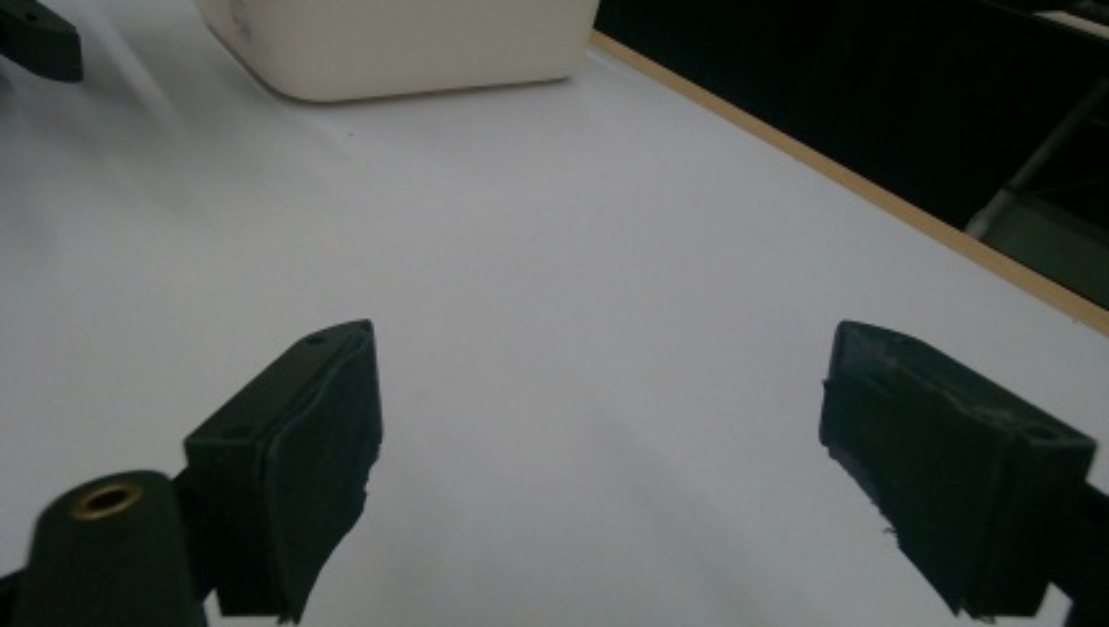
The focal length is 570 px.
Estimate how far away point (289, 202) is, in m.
0.258
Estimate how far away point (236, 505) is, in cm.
6.2
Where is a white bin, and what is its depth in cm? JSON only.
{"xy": [328, 48], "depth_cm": 30.9}
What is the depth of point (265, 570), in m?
0.064
